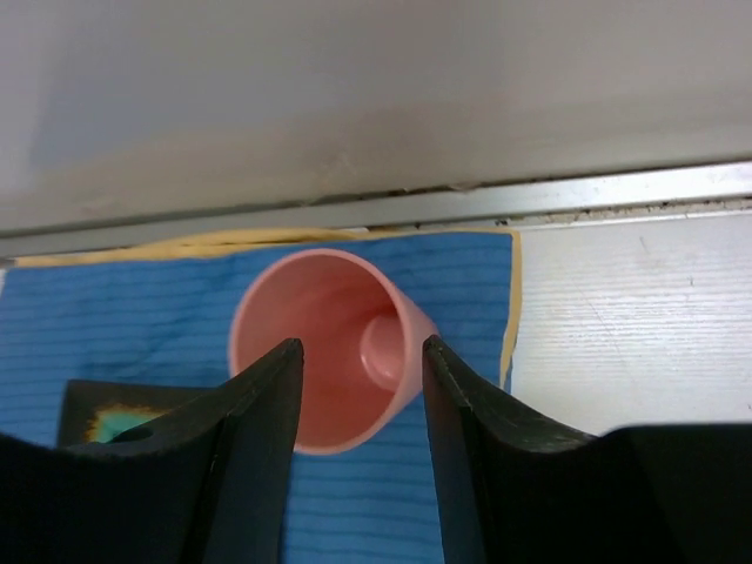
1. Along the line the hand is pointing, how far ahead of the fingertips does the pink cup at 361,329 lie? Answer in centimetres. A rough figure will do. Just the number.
9
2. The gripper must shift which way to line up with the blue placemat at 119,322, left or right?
left
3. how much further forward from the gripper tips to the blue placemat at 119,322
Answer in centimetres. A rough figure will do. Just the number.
14
